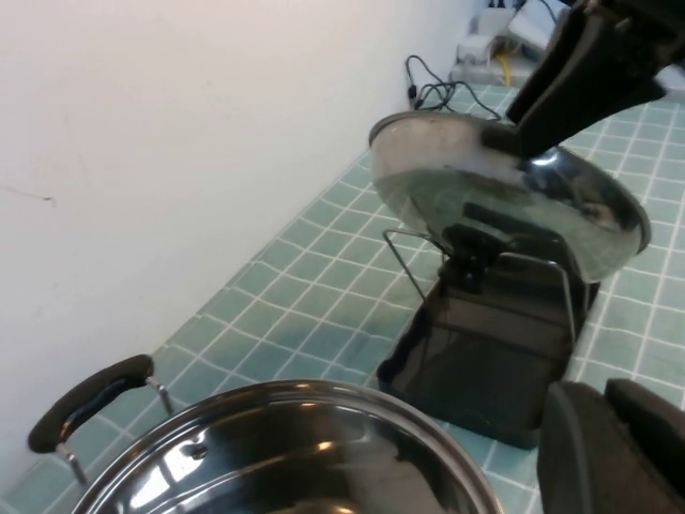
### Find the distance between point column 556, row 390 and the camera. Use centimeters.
11 cm or so.

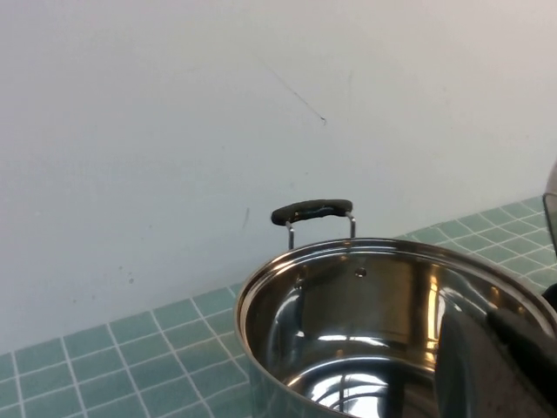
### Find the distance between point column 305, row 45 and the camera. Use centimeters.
64 cm or so.

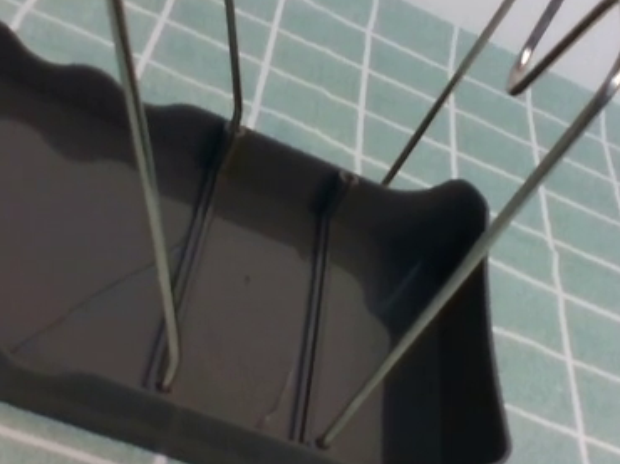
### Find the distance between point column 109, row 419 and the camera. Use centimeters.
28 cm or so.

